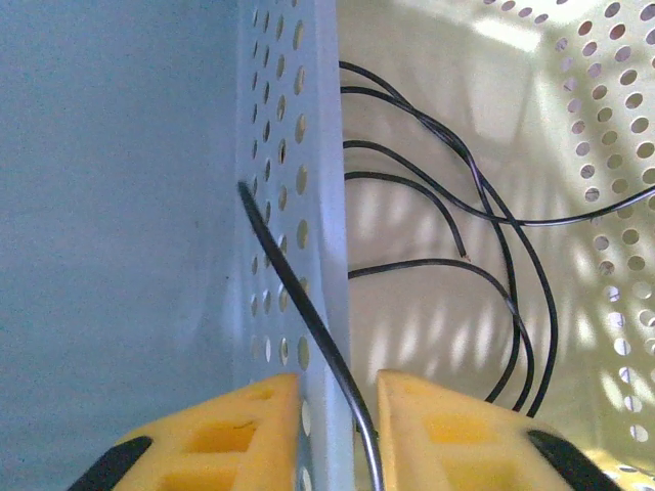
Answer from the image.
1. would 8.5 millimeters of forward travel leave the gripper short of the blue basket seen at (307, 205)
yes
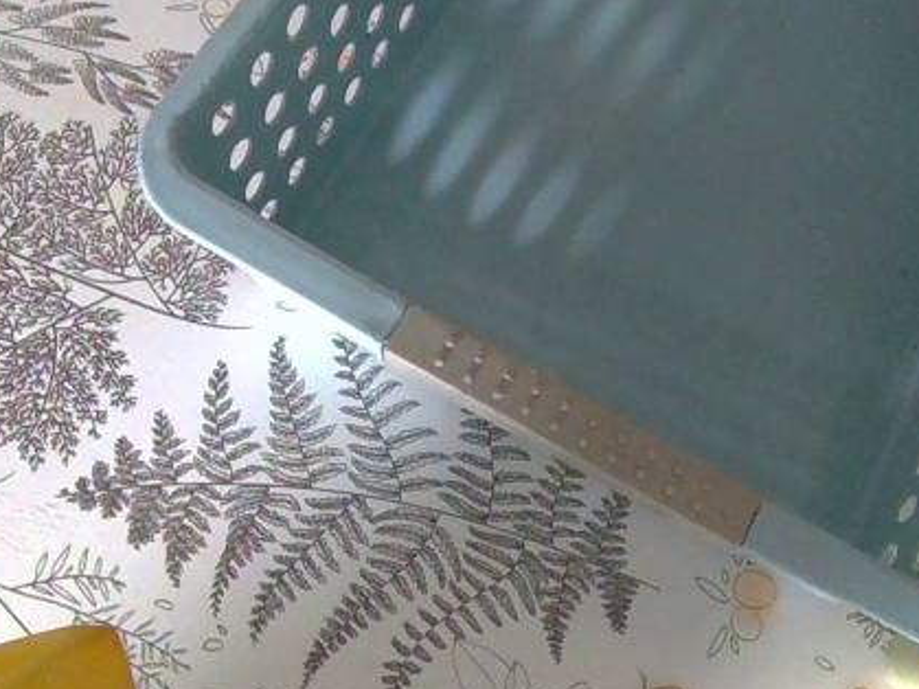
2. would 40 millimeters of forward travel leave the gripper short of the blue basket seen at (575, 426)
yes
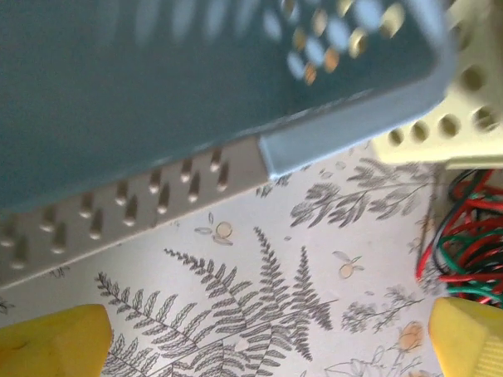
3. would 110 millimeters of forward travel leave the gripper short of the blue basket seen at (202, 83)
no
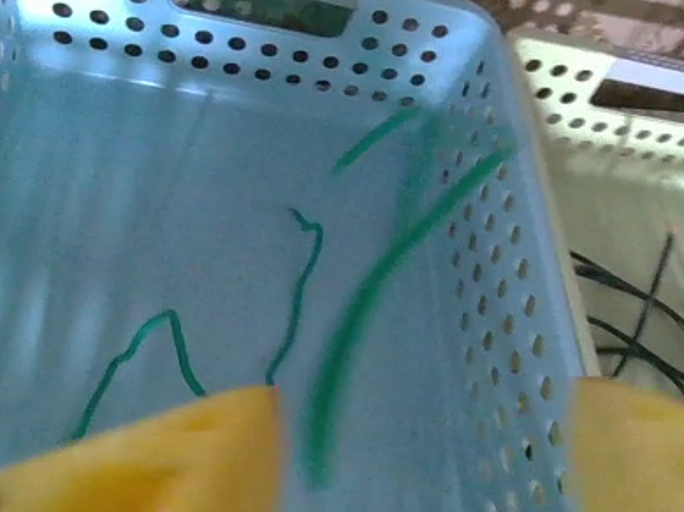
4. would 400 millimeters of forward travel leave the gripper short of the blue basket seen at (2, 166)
no
